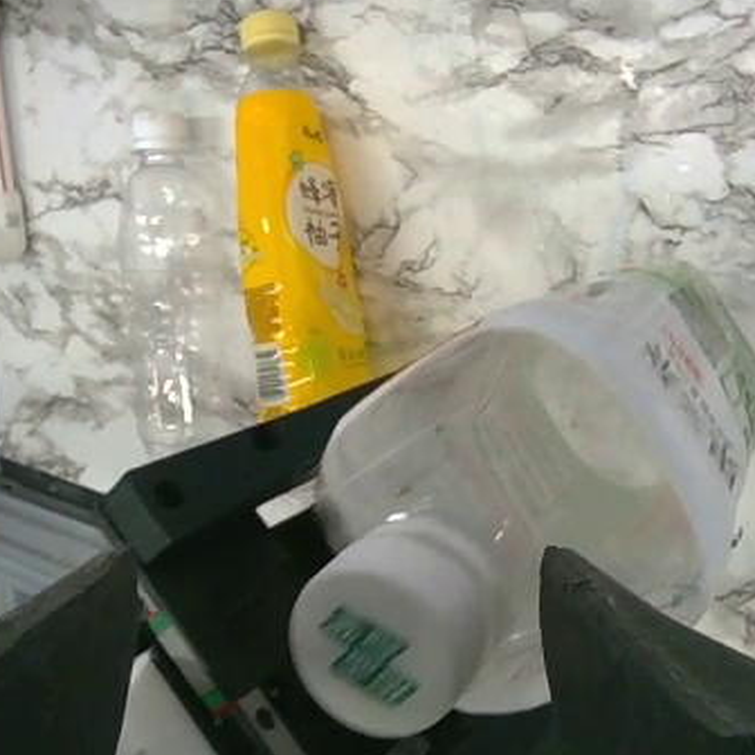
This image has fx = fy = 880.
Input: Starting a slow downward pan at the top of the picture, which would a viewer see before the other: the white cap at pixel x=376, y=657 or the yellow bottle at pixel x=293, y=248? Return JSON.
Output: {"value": "the yellow bottle"}
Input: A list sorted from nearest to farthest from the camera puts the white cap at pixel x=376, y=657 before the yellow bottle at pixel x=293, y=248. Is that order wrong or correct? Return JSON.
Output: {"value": "correct"}
